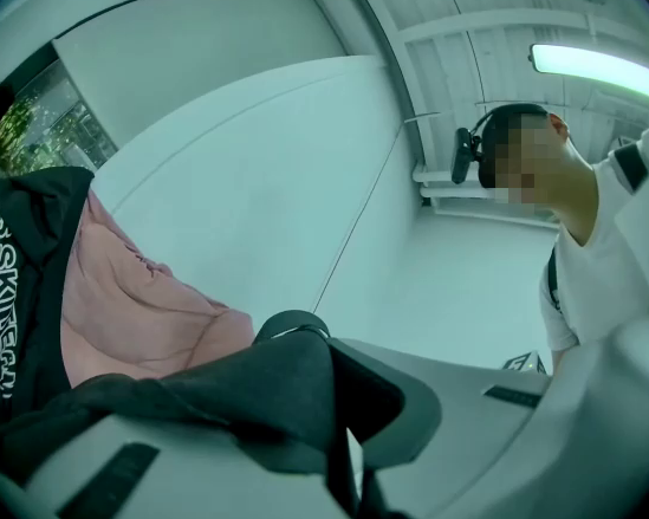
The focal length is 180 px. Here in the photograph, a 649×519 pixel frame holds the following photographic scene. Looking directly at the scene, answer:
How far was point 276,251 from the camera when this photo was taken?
60.4 cm

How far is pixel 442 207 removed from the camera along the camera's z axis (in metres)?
1.576

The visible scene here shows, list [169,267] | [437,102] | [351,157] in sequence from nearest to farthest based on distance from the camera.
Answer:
1. [169,267]
2. [351,157]
3. [437,102]

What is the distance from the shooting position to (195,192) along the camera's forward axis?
1.269ft

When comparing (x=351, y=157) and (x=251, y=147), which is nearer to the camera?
(x=251, y=147)

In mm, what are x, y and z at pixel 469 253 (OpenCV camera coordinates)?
(1254, -36, 1294)

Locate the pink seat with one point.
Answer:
[136,312]

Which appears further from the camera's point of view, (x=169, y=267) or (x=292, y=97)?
(x=292, y=97)

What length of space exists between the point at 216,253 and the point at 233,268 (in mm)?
70

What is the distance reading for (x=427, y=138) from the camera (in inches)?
49.15

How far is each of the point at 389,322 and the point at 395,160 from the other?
4.049 ft

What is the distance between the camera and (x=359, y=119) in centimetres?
80.9

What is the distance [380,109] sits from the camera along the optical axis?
943 millimetres

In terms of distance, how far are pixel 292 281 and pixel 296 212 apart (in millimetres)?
266

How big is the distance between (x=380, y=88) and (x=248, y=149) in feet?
3.821

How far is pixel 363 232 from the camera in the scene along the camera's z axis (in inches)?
38.65

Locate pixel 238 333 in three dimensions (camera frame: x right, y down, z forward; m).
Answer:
(-0.251, 0.221, 0.474)

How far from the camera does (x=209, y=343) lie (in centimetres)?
40.1
